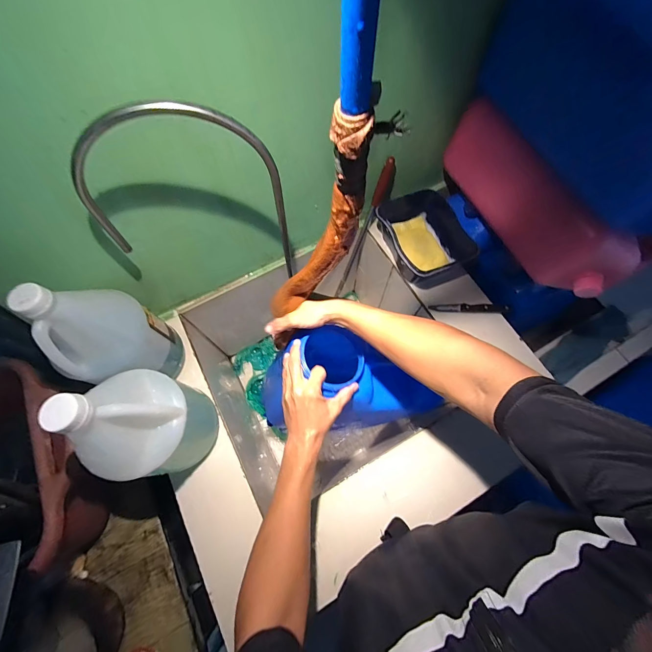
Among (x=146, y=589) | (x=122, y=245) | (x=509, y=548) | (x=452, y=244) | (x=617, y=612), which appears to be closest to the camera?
(x=617, y=612)

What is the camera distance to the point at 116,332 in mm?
461

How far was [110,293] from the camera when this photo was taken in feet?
1.522

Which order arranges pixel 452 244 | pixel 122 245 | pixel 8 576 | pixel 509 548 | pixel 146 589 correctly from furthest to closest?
pixel 452 244
pixel 146 589
pixel 122 245
pixel 8 576
pixel 509 548

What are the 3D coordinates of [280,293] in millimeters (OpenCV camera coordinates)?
(-69, -49, 468)

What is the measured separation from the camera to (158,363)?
53.3 centimetres

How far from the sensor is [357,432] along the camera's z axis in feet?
3.110

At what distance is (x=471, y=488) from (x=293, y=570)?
353 mm

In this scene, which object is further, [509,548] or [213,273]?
[213,273]

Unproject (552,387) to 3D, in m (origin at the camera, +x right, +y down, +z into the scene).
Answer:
(0.203, 0.056, 0.278)

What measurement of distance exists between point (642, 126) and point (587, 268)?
0.761 feet

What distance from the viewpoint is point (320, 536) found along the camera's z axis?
53.4cm

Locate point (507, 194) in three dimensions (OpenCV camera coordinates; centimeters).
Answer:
(36.7, -26.7, 62.6)

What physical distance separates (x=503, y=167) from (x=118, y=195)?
668mm

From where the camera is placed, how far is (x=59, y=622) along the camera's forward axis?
0.474 metres

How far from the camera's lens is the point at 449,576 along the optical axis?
0.915 feet

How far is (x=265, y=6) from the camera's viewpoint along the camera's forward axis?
35.5cm

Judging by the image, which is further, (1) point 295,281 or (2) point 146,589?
(2) point 146,589

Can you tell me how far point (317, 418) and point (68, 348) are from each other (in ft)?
1.210

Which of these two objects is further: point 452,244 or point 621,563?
point 452,244

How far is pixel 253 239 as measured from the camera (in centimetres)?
64.7

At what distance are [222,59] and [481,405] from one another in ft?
1.639

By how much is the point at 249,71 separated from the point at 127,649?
917mm
